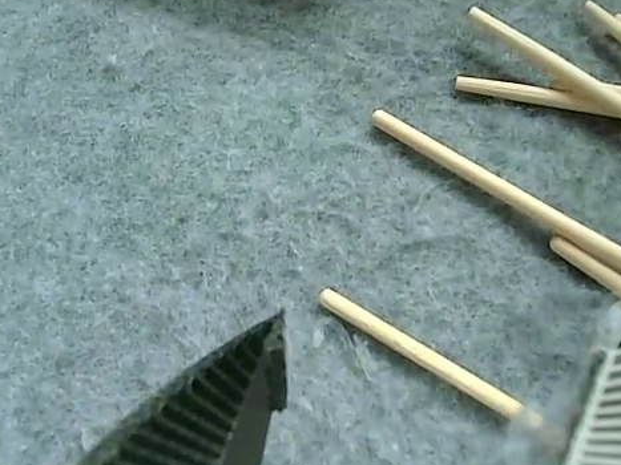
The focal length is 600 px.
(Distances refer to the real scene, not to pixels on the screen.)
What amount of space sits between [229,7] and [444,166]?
4.03 inches

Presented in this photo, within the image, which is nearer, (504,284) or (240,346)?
(240,346)

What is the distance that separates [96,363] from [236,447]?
104 mm

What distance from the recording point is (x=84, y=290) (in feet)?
0.639

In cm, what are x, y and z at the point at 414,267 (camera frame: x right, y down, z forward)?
(3.2, 1.1, 18.7)

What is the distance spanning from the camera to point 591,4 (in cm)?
20.4

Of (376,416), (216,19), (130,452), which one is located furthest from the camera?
(216,19)

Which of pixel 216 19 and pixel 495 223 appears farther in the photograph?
pixel 216 19

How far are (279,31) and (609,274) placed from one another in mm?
138

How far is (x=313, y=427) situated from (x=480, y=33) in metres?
0.144

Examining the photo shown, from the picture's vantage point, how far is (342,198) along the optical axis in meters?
0.196

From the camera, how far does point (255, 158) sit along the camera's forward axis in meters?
0.204

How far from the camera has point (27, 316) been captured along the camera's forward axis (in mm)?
194

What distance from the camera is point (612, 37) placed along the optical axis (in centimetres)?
20.6

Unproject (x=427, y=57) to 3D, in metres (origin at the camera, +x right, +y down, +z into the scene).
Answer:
(0.041, -0.061, 0.211)

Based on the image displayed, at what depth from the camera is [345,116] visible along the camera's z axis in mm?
206

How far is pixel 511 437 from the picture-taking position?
0.168m

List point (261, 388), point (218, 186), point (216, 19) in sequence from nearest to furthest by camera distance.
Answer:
point (261, 388), point (218, 186), point (216, 19)

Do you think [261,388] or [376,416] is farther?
[376,416]

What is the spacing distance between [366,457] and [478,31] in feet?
0.484

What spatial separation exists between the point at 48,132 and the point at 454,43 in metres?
0.148

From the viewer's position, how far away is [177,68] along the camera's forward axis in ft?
0.721

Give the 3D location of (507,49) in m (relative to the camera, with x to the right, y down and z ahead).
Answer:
(0.068, -0.063, 0.209)
